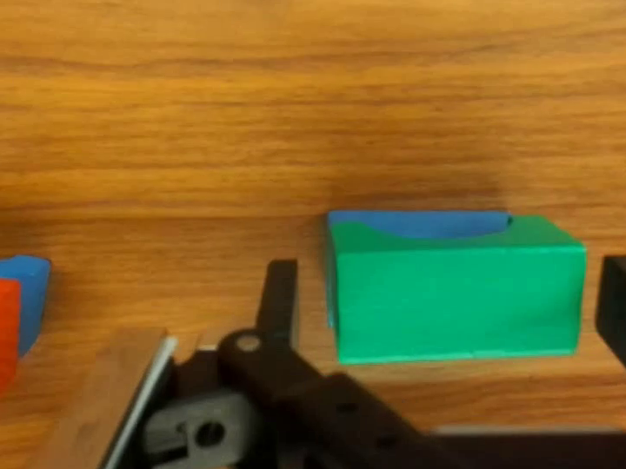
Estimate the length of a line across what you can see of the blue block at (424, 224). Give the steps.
Actual size ≈ 5.2 cm
Opposite edges: (328, 224), (508, 225)
Apparent size = √((508 - 328)² + (225 - 224)²) = 180 px
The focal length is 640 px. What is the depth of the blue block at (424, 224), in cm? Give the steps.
Distance = focal length · actual size / apparent size = 640 · 5.2 / 180 = 18.5 cm
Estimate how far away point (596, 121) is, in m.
0.193
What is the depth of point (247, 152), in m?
0.190
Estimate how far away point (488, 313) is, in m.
0.157
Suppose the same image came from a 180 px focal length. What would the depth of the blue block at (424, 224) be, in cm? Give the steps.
Distance = focal length · actual size / apparent size = 180 · 5.2 / 180 = 5.2 cm
